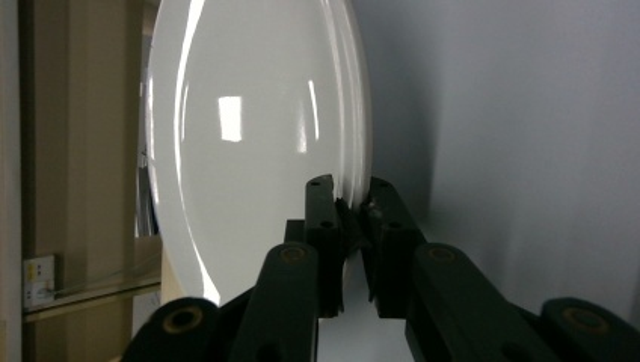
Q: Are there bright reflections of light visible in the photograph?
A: Yes, bright reflections are visible in the photograph.
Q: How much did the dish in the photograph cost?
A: The price of the dish cannot be determined from the photograph.
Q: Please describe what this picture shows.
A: A black two-fingered gripper is positioned at the rim of a glossy white plate, with a plain greyish surface on the right and a brownish background with a wall socket on the left.
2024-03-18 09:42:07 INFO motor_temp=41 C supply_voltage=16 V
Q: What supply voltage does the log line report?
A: The log line reports a supply voltage of 16 V.
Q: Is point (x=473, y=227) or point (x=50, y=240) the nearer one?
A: point (x=473, y=227)
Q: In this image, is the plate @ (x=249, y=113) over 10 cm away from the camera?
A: yep
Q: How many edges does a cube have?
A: Twelve edges.
